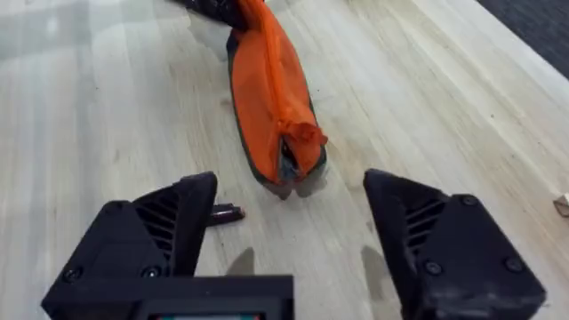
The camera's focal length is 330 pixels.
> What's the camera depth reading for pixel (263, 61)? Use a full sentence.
Judging by eye, pixel (263, 61) is 30 centimetres from the camera.
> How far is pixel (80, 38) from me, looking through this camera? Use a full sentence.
From the lens, pixel (80, 38) is about 45 centimetres away.
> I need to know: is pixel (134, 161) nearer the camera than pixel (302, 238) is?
No
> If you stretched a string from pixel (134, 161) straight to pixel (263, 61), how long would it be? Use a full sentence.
A string stretched from pixel (134, 161) to pixel (263, 61) would measure 17 centimetres.
